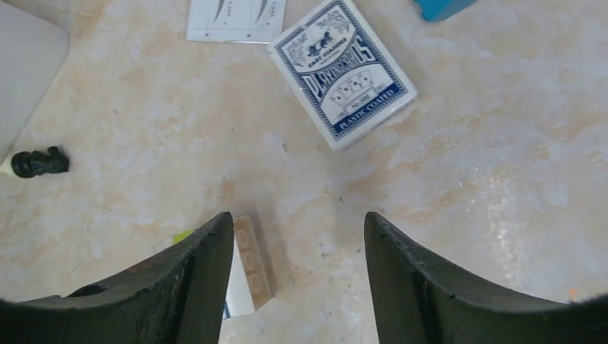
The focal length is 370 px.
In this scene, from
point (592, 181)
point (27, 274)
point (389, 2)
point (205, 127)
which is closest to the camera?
point (592, 181)

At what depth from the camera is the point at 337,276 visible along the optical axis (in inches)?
10.12

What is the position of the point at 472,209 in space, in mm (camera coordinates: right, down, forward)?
(109, 24, 233)

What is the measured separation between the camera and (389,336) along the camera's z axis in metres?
0.105

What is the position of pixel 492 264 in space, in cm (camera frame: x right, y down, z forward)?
(11.9, 5.9, 22.9)

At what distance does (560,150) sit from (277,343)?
0.230 m

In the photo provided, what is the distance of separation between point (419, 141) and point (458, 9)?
0.287 feet

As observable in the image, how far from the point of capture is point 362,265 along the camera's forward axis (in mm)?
252

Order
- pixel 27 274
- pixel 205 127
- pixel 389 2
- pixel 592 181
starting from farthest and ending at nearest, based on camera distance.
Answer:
pixel 27 274, pixel 205 127, pixel 389 2, pixel 592 181

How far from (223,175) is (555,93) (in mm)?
232

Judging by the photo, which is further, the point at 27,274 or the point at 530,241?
the point at 27,274

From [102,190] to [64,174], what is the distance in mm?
44

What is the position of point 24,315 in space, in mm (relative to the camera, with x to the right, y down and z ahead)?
(-31, 16, 41)

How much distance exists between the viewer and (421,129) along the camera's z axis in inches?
9.58

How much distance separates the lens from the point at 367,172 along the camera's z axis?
253 millimetres

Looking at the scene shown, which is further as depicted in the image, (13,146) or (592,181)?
(13,146)

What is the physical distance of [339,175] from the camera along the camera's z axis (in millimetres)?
258

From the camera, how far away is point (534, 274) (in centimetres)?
22.2

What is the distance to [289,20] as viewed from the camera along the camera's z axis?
271mm

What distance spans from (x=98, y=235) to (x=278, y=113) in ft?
0.626

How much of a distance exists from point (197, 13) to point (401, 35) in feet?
0.531

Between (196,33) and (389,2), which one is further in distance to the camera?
(196,33)

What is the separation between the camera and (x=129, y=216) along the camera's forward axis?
0.307 meters
